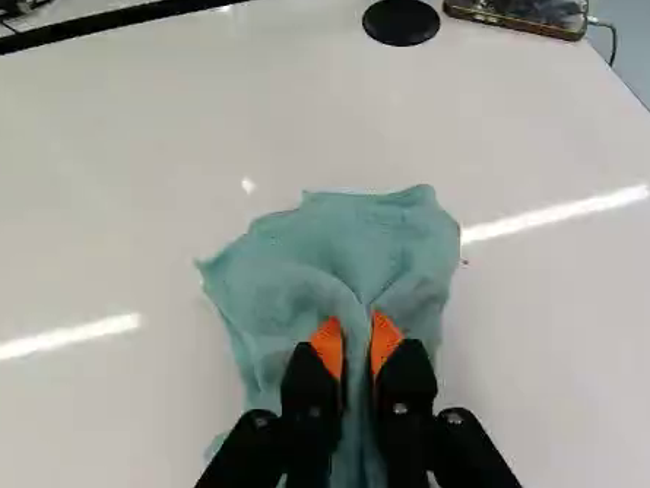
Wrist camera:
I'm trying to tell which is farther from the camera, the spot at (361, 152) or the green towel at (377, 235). the spot at (361, 152)
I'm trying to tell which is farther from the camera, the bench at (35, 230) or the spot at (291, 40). the spot at (291, 40)
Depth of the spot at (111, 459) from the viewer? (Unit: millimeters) 222 mm
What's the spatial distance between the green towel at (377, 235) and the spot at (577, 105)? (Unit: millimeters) 311 mm
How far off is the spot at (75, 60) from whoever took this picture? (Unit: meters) 0.423 m
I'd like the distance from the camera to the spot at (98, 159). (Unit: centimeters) 34.9 cm
